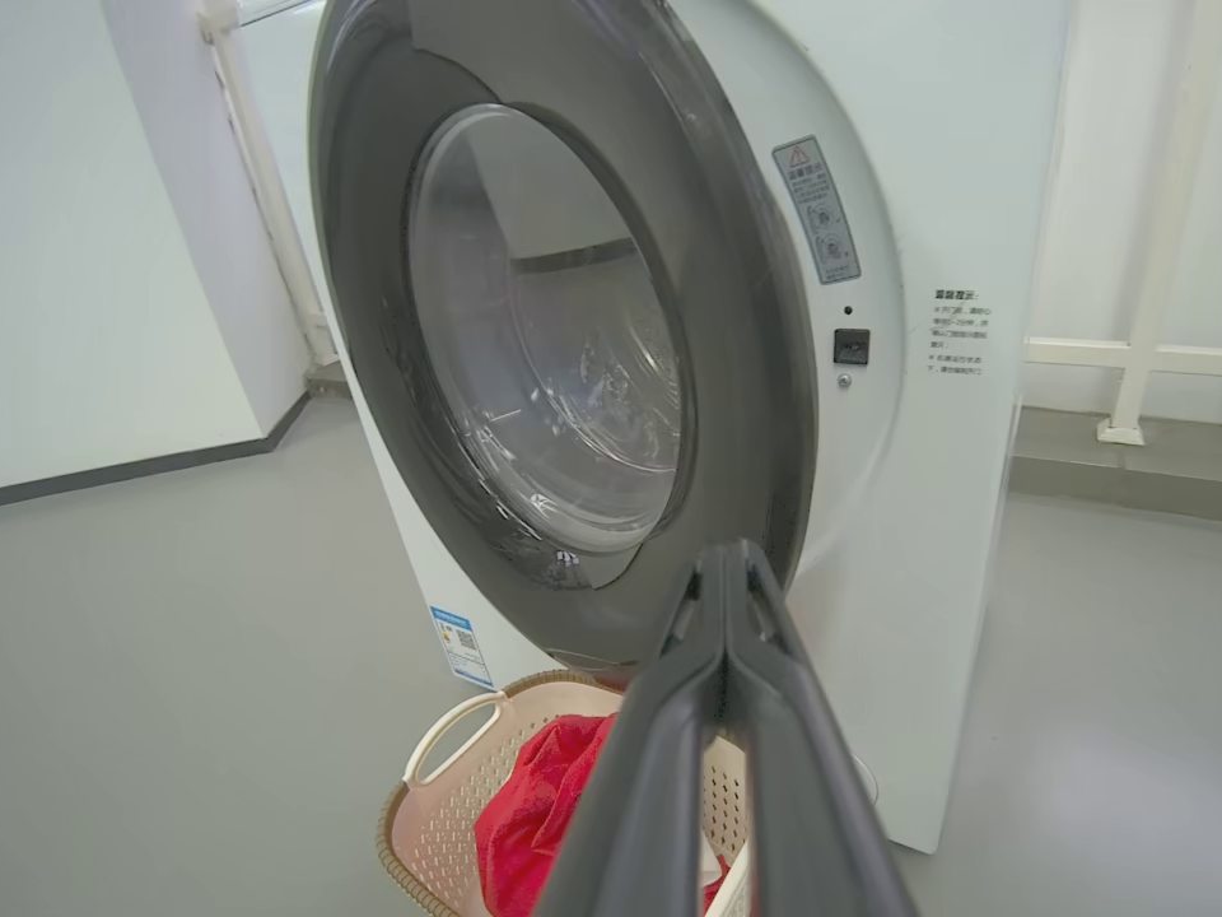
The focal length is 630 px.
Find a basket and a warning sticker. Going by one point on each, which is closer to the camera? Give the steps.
Basket: pixel (434, 804), depth: about 52.1 cm
Warning sticker: pixel (797, 157), depth: about 36.1 cm
Compare the depths: 36.1 < 52.1
Answer: warning sticker
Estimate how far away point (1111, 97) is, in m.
0.985
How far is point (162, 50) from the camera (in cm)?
133.2
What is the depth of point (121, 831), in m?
0.641
